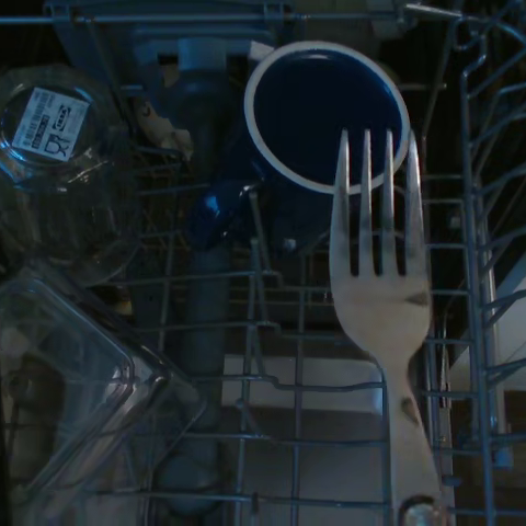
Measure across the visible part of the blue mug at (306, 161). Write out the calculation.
True size ≈ 11.2 cm
Opposite edges: (269, 247), (356, 51)
Apparent size = sqrt((356 - 269)^2 + (247 - 51)^2) = 214 px
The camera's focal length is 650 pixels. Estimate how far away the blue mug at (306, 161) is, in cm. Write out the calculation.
Distance from the camera = focal length * true size / apparent size = 650 * 11.2 / 214 = 34.0 cm
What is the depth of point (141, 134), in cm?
44.5
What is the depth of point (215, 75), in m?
0.397
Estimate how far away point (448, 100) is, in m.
0.412
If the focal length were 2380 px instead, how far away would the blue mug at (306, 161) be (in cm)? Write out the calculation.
Distance from the camera = focal length * true size / apparent size = 2380 * 11.2 / 214 = 124.6 cm
